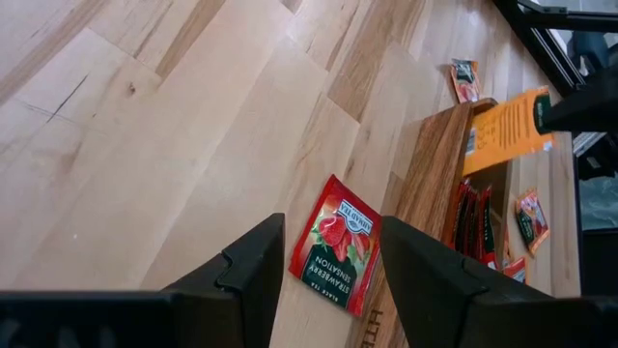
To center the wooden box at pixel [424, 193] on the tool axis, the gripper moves 7.7 cm right and 3.9 cm down.
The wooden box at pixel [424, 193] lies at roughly 24.1 cm from the camera.
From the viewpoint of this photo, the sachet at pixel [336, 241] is 21.5 cm away.
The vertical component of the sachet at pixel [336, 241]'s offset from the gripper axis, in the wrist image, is 5.9 cm down.
